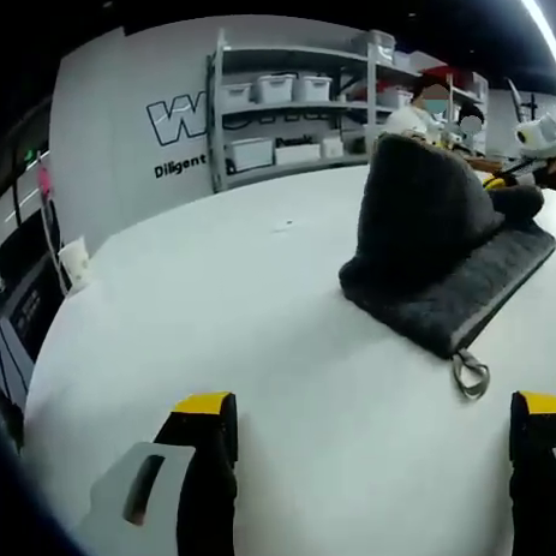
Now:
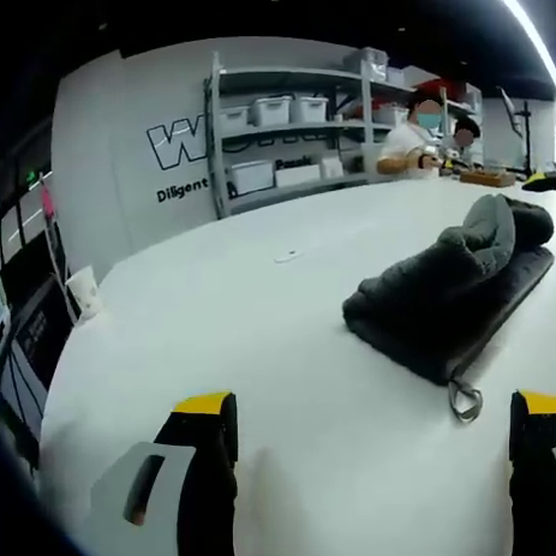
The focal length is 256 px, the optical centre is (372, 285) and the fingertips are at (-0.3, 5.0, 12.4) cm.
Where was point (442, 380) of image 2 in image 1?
[447, 353]
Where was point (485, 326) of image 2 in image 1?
[489, 300]
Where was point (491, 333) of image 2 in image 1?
[496, 308]
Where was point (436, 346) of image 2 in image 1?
[438, 316]
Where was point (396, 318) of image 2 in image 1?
[394, 284]
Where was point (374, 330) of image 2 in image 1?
[372, 298]
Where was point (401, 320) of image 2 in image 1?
[402, 288]
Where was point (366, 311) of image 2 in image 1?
[364, 276]
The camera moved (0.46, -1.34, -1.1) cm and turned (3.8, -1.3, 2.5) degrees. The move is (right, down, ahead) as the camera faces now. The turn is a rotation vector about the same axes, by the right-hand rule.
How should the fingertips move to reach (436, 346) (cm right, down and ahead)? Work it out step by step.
Match in image 1: (438, 316)
Lens distortion: too large to triangulate
Estimated depth ≈ 18.0 cm
Right of the camera ≈ 4.7 cm
Down from the camera ≈ 4.5 cm
Offset = (right, down, depth) - fingertips = (4.7, 4.5, 18.0) - (-0.3, 5.0, 12.4) = (5.0, -0.5, 5.6) cm
Would closing now pinch that exact spot? no
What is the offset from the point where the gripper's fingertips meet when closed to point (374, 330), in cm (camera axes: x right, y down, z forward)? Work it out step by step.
Match in image 1: (372, 298)
Lens distortion: small
Without the rotation = (372, 298) rotated by (-3.8, 1.3, -2.5) degrees = (379, 315)
Parallax in y = 315 - 330 = -15 px
Pixels from centre = 315 - 285 = 30 px
Depth = (focal length * move down - pixels from centre * move ahead) / parallax = (256 * (-1.34) - 30 * (-1.1)) / (-15) = (-343.04 - (-33)) / (-15) = -310.04 / (-15) = 20.7 cm
Right of the camera = (x - centre x) * depth / focal length = (374 - 372) * 20.7 / 256 = 0.2 cm
Down from the camera = (y - centre y) * depth / focal length = (330 - 285) * 20.7 / 256 = 3.6 cm
Offset = (right, down, depth) - fingertips = (0.2, 3.6, 20.7) - (-0.3, 5.0, 12.4) = (0.5, -1.4, 8.3) cm
Would closing now pinch that exact spot? no
